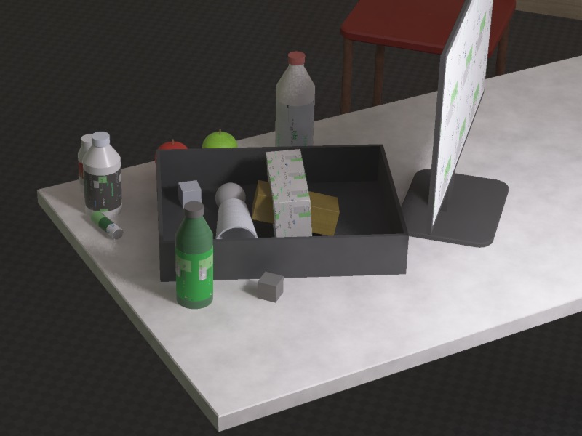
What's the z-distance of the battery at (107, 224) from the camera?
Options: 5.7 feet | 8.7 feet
8.7 feet

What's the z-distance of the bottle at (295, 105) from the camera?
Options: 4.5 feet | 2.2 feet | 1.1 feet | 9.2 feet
9.2 feet

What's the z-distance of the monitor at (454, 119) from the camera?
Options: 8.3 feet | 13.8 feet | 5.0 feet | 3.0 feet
8.3 feet

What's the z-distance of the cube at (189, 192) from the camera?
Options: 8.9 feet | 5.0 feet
8.9 feet

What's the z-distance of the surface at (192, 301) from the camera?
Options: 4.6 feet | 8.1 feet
8.1 feet

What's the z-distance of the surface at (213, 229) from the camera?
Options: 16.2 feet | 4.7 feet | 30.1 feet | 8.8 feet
8.8 feet

